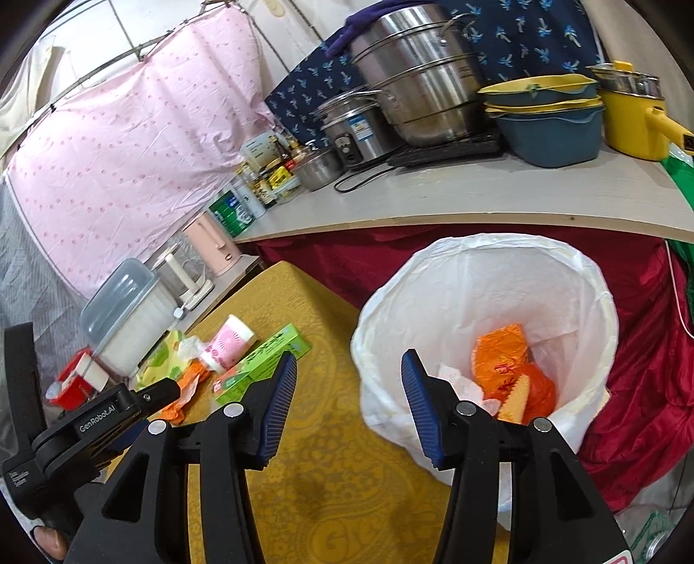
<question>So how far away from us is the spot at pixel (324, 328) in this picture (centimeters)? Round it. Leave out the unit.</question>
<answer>36</answer>
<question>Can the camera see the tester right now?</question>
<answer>no</answer>
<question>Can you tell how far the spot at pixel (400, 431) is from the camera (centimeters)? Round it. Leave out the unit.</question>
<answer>18</answer>
